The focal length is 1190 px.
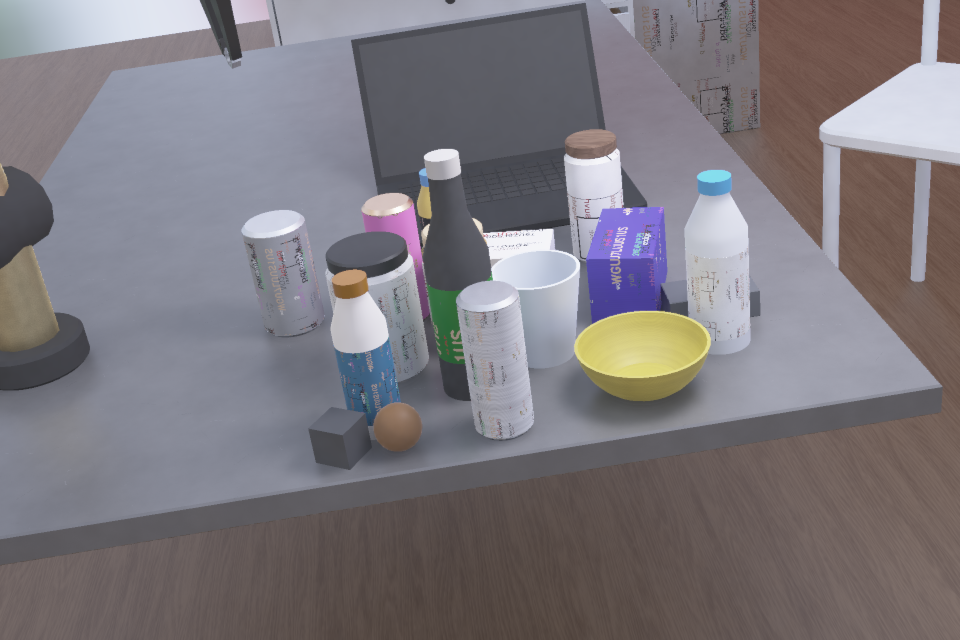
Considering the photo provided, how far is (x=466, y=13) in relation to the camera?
2.93 metres

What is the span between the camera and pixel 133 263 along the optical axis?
4.918ft

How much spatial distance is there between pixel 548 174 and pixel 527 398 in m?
0.59

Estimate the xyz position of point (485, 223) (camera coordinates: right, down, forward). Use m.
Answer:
(0.007, -0.117, 1.441)

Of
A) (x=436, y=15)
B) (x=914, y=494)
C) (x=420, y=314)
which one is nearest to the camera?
(x=420, y=314)

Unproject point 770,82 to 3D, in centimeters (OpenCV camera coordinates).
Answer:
(91.3, -74.7, 374.6)

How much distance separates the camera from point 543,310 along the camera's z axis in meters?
1.10

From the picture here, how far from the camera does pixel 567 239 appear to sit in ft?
4.59

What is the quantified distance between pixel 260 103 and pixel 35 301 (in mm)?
907

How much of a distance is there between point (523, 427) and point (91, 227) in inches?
33.53

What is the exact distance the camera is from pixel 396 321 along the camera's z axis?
111.5cm

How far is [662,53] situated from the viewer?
326.6 centimetres

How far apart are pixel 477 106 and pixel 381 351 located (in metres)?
0.66

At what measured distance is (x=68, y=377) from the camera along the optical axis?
1248mm

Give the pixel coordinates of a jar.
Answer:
(591, 183)

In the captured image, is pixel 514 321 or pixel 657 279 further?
pixel 657 279

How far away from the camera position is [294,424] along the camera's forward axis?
1.11m

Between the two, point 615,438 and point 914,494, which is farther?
point 914,494

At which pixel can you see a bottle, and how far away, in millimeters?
(451, 264), 1042 millimeters
